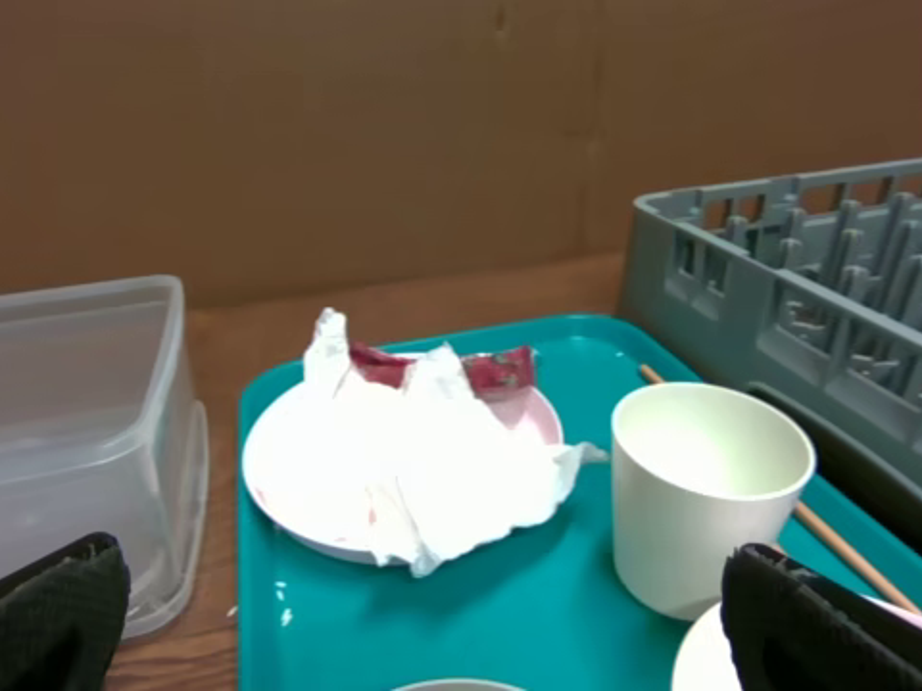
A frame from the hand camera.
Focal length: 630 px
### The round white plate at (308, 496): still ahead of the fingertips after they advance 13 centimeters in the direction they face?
Yes.

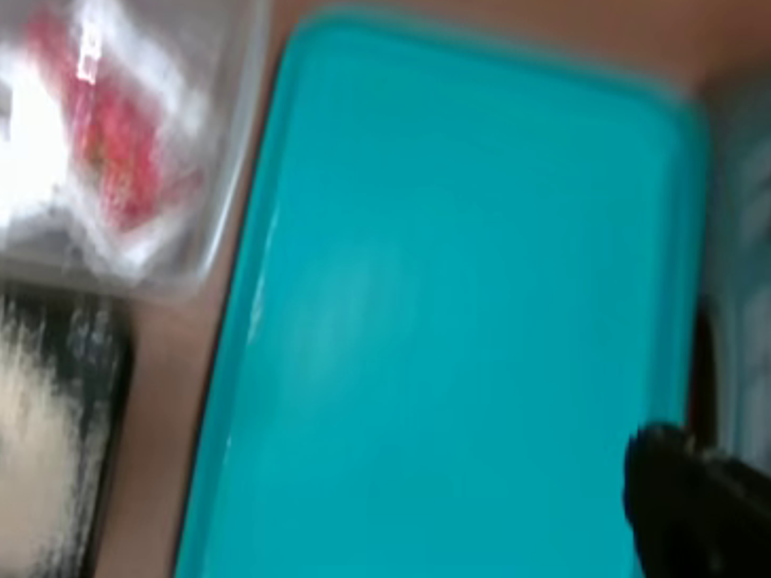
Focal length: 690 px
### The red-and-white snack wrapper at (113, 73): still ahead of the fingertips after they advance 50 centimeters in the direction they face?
No.

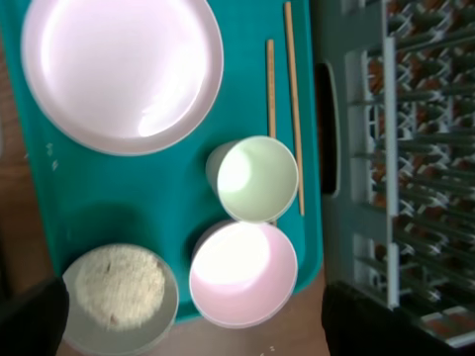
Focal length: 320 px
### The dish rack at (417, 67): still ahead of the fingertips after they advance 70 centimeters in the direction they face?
No.

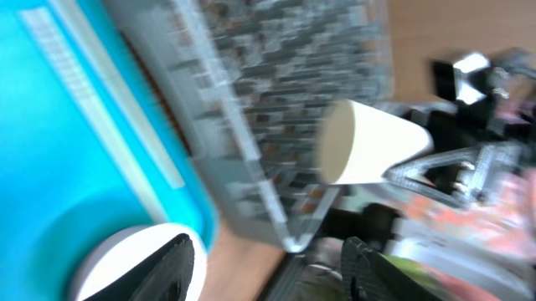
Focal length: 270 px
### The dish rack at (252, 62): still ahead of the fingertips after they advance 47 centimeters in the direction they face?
No.

